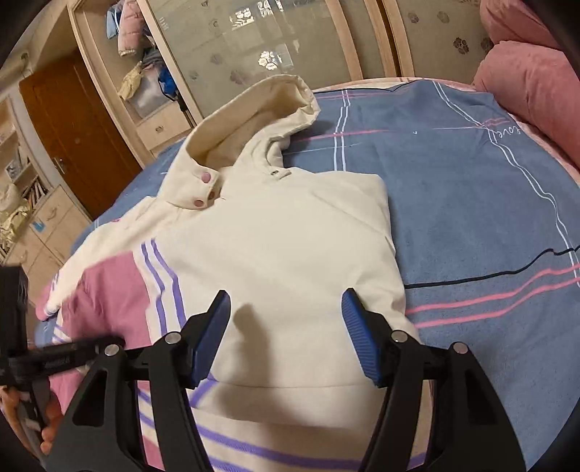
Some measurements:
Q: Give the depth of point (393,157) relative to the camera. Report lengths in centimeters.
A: Estimated at 28.7 cm.
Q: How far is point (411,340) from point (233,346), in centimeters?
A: 11.7 cm
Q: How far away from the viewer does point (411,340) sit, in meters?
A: Roughly 0.071 m.
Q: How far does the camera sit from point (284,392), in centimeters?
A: 11.3 cm.
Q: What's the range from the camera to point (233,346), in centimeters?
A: Its depth is about 14.1 cm.
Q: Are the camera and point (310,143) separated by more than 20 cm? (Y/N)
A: Y
